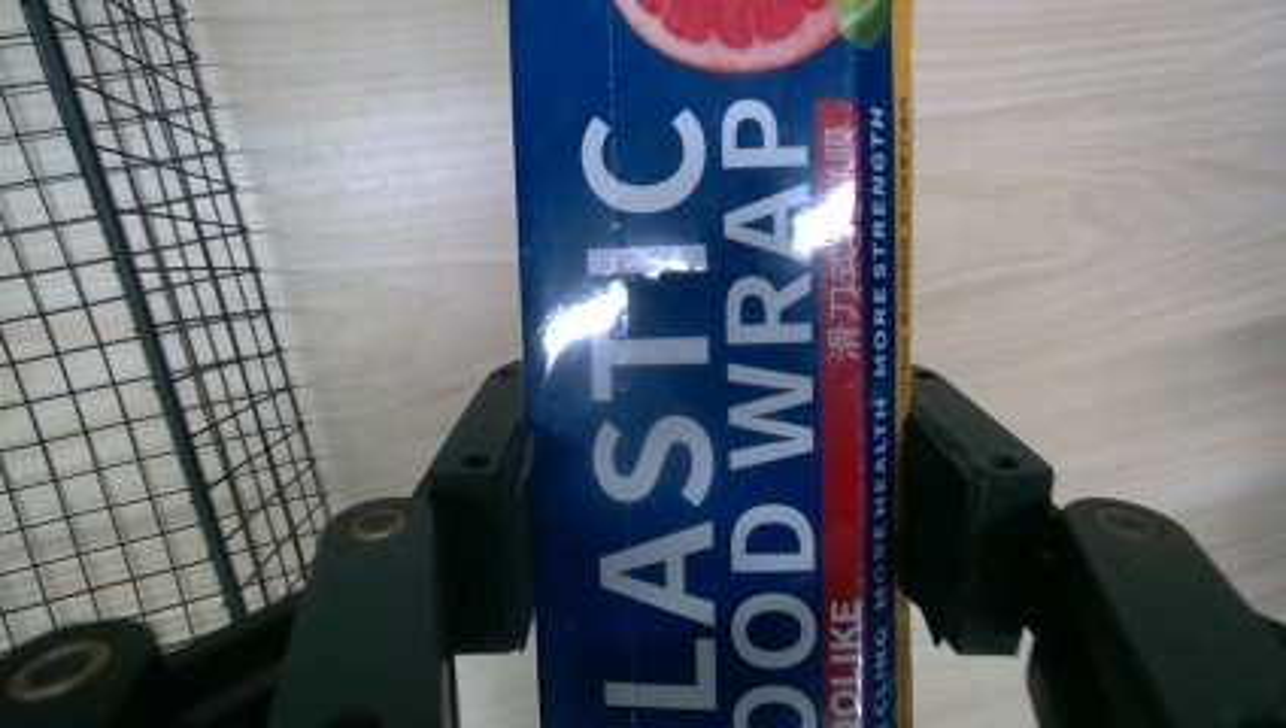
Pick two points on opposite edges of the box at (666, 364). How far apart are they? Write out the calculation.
Physical size ~ 4.4 cm
Edges: (526, 367), (893, 360)
Size in pixels = sqrt((893 - 526)**2 + (367 - 360)**2) = 367 px
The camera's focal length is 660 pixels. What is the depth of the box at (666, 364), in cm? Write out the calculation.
Distance from the camera = focal length * physical size / size in pixels = 660 * 4.4 / 367 = 7.9 cm
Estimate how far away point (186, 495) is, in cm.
22.1
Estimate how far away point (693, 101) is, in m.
0.076
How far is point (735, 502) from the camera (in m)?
0.080
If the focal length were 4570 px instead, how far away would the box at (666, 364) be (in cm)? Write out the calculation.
Distance from the camera = focal length * physical size / size in pixels = 4570 * 4.4 / 367 = 54.8 cm
